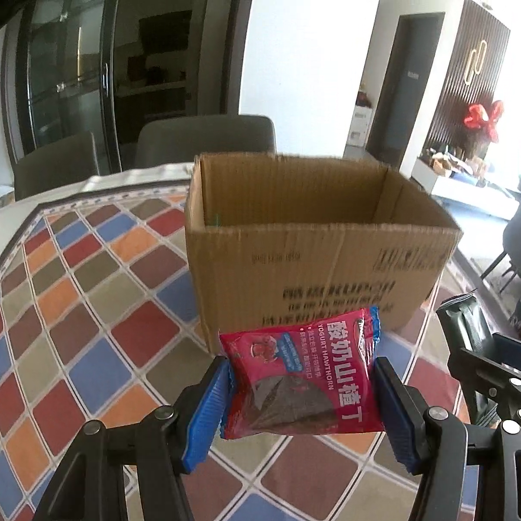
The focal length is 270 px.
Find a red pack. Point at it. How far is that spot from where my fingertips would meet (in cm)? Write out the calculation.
Where the fingertips would meet: at (300, 362), depth ~ 13.1 cm
Red pack: at (304, 376), depth ~ 10.9 cm
Forward = object depth - fingertip depth = 10.9 - 13.1 = -2.2 cm
Right of the fingertips ~ 0.2 cm
Down from the fingertips ~ 0.0 cm
Total distance = sqrt(forward**2 + right**2 + down**2) = sqrt((-2.2)**2 + 0.2**2 + 0.0**2) = 2.2 cm
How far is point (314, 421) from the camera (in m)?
0.104
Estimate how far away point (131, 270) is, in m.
0.313
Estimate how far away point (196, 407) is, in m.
0.080
